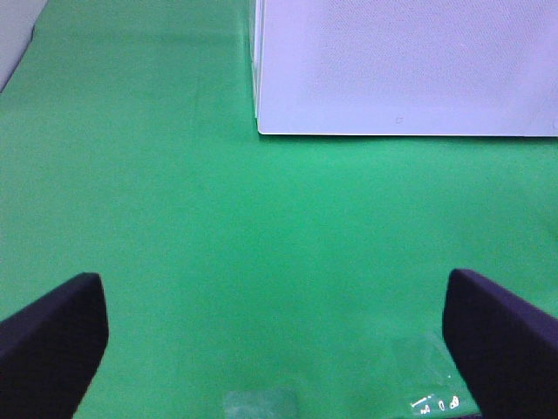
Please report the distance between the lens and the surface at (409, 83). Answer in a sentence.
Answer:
Judging by eye, the surface at (409, 83) is 47 cm from the camera.
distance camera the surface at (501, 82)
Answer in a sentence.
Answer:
From where the picture was taken, the surface at (501, 82) is about 48 cm away.
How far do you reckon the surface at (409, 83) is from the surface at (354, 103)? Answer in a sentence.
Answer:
A straight line from the surface at (409, 83) to the surface at (354, 103) would be 6 cm long.
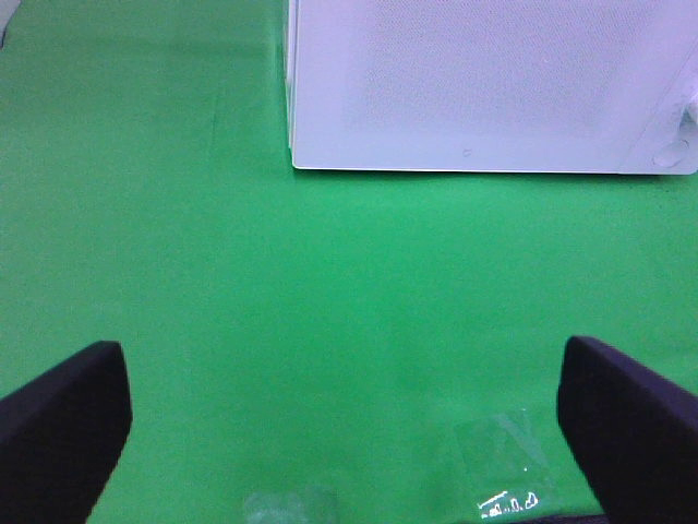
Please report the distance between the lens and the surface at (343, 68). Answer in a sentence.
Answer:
Judging by eye, the surface at (343, 68) is 44 cm from the camera.
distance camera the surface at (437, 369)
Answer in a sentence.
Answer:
From where the picture was taken, the surface at (437, 369) is about 41 cm away.
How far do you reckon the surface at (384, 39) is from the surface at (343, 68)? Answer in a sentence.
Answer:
A straight line from the surface at (384, 39) to the surface at (343, 68) would be 4 cm long.
